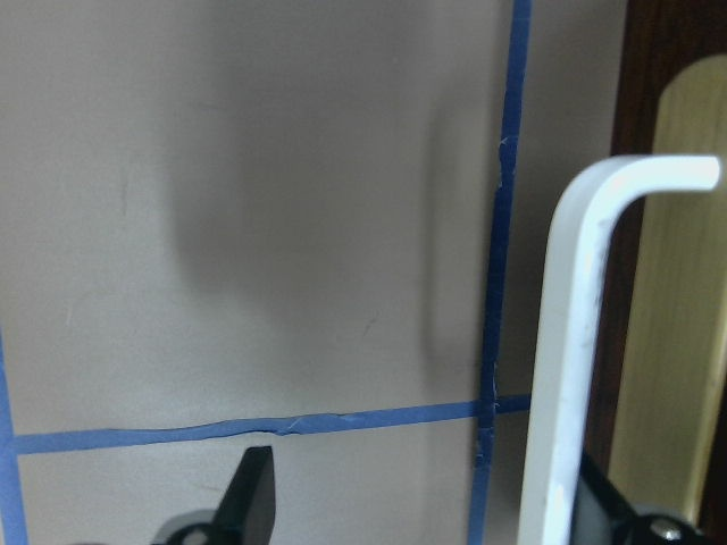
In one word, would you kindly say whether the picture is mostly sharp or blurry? Sharp
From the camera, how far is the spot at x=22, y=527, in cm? 25.4
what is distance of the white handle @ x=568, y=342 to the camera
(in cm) 14.4
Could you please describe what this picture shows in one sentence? A pale surface marked with lines of blue tape is seen beside a white, curved handle and a dark brown and tan panel, with parts of a black gripper at the bottom edge.
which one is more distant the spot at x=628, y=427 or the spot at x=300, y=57 spot at x=300, y=57
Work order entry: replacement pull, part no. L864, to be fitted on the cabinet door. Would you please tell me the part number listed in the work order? Part no. L864
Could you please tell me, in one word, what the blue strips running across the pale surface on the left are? Tape
